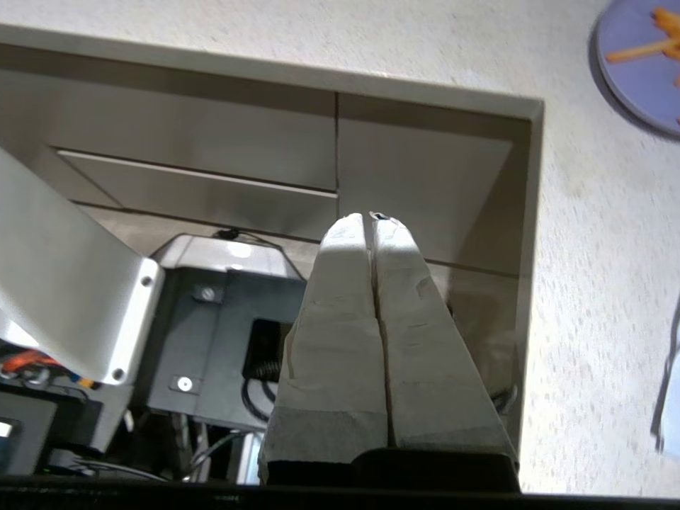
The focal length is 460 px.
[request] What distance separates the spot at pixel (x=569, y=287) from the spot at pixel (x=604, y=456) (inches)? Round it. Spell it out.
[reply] six inches
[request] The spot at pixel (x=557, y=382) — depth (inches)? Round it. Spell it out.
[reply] sixteen inches
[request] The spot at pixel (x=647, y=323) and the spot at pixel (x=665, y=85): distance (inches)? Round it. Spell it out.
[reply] ten inches
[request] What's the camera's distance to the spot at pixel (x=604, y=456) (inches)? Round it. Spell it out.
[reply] fifteen inches
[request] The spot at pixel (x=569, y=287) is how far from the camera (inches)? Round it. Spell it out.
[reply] seventeen inches
